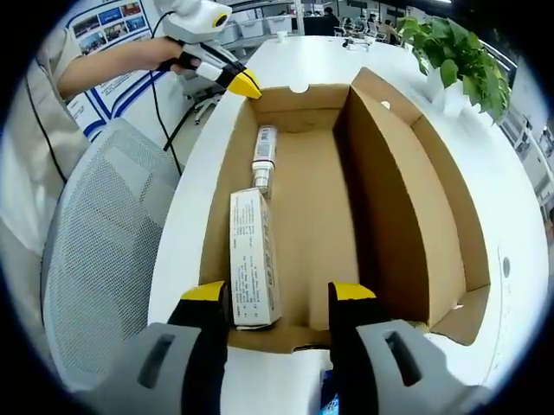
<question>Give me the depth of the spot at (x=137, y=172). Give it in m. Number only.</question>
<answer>0.223</answer>
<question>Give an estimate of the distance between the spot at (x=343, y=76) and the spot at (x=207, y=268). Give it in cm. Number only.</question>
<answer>57.2</answer>
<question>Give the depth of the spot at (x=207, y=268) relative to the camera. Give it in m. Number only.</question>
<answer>0.121</answer>
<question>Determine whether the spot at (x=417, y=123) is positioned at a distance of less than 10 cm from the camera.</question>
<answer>no</answer>
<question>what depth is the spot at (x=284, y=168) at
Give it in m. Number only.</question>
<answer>0.253</answer>
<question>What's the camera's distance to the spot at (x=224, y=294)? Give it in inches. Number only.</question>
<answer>3.8</answer>
